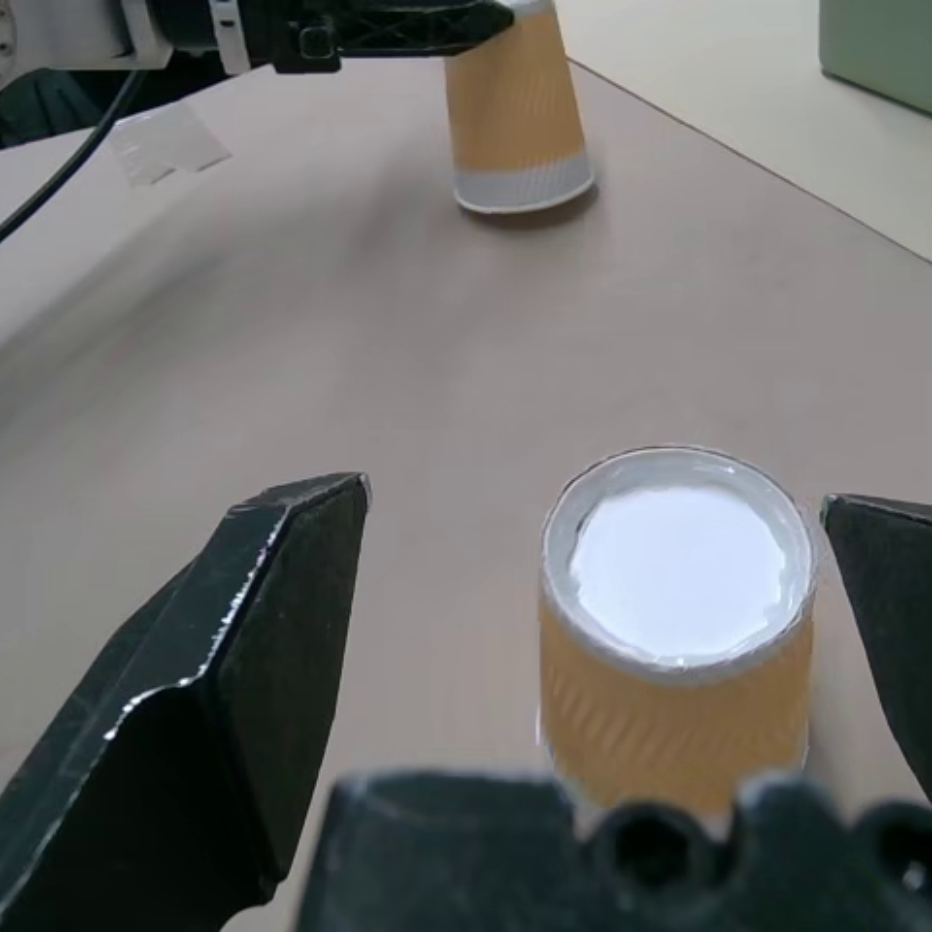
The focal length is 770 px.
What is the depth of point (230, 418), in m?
0.302
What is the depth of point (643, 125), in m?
0.446
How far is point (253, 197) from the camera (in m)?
0.429
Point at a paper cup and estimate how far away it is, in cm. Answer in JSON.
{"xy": [517, 131], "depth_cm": 34.4}
